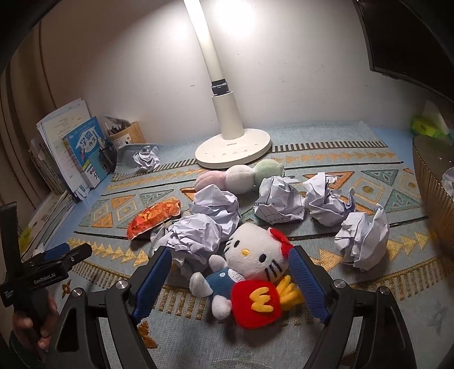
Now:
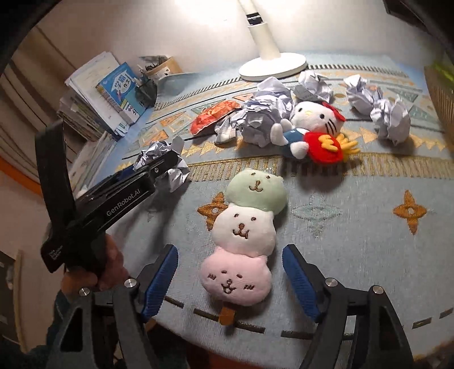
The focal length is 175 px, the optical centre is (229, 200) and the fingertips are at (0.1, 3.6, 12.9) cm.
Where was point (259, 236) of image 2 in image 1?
out of view
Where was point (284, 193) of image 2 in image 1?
[206, 342]
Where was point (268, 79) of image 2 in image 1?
[210, 184]
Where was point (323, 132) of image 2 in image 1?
[261, 280]
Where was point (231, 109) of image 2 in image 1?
[167, 216]
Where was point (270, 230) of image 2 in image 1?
out of view
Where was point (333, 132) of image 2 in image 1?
[277, 274]
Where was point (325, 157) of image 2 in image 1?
[253, 322]
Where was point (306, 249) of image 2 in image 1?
out of view
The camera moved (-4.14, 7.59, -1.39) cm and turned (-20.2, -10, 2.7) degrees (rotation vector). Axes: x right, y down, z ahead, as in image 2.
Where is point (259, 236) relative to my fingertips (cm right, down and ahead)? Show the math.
Match in image 1: out of view, so can't triangulate
Estimated depth ≈ 11.9 cm
Right of the camera = (x - centre x) * depth / focal length = (259 - 229) * 11.9 / 175 = 2.0 cm
Down from the camera = (y - centre y) * depth / focal length = (236 - 200) * 11.9 / 175 = 2.4 cm
From the fingertips = (right, down, depth) - fingertips = (2.0, 2.4, 11.9) - (0.1, 3.6, 12.9) = (1.9, -1.2, -1.0) cm
Between the fingers? maybe
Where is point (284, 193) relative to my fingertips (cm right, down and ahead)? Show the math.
Match in image 1: (206, 342)
Lens distortion: too large to triangulate
Estimated depth ≈ 13.6 cm
Right of the camera ≈ 4.5 cm
Down from the camera ≈ -0.6 cm
From the fingertips = (right, down, depth) - fingertips = (4.5, -0.6, 13.6) - (0.1, 3.6, 12.9) = (4.4, -4.2, 0.7) cm
Between the fingers? no
